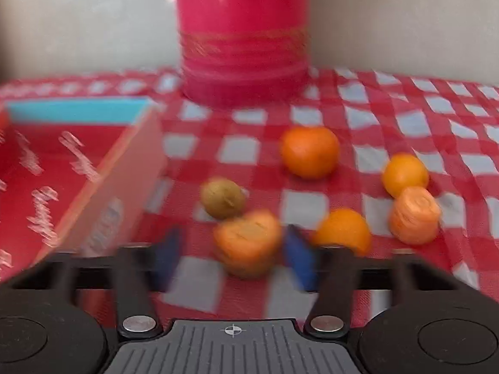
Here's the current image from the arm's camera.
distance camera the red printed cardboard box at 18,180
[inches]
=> 9.4
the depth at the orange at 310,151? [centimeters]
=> 20.8
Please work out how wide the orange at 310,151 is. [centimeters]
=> 4.1
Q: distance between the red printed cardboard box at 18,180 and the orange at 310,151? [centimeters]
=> 24.5
